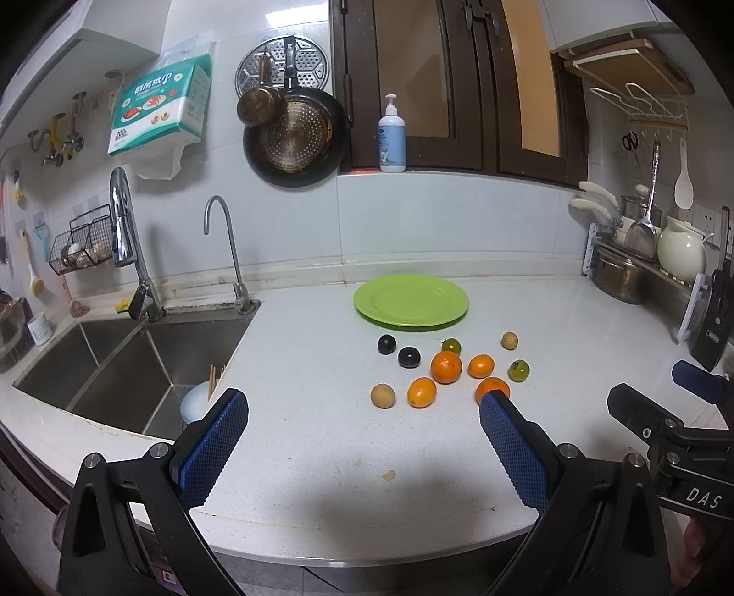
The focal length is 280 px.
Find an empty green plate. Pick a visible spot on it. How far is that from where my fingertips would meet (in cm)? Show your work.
Where the fingertips would meet: pixel (363, 384), depth ≈ 13.1 cm
Empty green plate: pixel (410, 301), depth ≈ 54.0 cm
Forward = object depth - fingertip depth = 54.0 - 13.1 = 40.9 cm
Right of the fingertips ≈ 9.1 cm
Down from the fingertips ≈ -5.3 cm
Distance = √(forward² + right² + down²) = √(40.9² + 9.1² + (-5.3)²) = 42.2 cm
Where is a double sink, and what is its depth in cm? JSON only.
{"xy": [124, 362], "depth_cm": 46.2}
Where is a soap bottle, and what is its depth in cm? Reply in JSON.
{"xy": [392, 137], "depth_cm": 51.7}
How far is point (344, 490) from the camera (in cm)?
21.8
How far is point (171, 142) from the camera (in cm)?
40.0
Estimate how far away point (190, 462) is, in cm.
6.1
